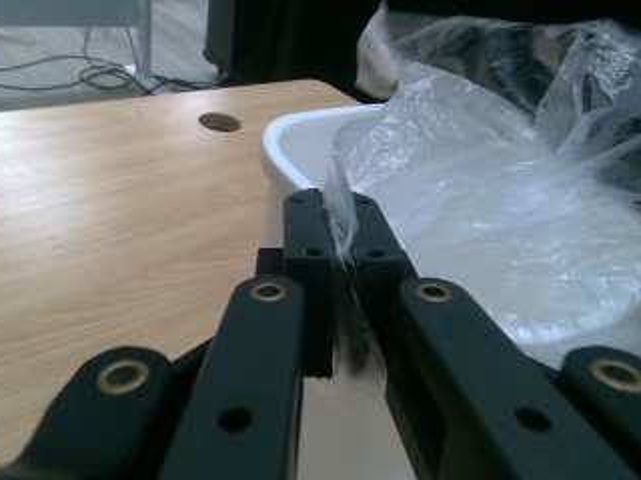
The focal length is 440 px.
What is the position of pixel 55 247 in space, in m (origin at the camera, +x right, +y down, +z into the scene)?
(-0.184, 0.005, 0.289)

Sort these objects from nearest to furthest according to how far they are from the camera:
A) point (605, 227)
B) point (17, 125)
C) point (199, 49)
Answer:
point (605, 227)
point (17, 125)
point (199, 49)

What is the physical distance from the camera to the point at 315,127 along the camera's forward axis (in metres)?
0.18

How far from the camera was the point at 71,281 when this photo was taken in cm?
27.1

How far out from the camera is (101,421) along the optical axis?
50 millimetres

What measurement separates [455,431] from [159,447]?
3.7 centimetres

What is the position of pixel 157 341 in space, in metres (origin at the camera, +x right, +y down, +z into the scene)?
(-0.098, 0.061, 0.255)

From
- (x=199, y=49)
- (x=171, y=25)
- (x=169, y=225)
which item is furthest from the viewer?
(x=171, y=25)

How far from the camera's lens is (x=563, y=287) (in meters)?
0.14

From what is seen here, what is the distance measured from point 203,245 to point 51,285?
0.349 feet

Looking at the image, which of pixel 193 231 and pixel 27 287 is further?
pixel 193 231

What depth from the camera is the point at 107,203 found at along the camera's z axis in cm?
33.8

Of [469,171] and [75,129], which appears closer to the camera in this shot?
[469,171]

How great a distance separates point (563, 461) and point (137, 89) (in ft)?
6.92

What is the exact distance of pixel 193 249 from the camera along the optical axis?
32.3 centimetres

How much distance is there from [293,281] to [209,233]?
0.28 m

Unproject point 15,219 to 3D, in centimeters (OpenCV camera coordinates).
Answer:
(-22.1, -1.5, 30.0)

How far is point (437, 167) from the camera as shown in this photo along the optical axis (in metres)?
0.16

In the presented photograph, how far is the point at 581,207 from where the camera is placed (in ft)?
0.52

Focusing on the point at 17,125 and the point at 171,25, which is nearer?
the point at 17,125

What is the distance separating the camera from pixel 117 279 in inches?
11.11

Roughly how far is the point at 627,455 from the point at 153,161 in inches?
16.27

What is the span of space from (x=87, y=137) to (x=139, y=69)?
175.7 centimetres
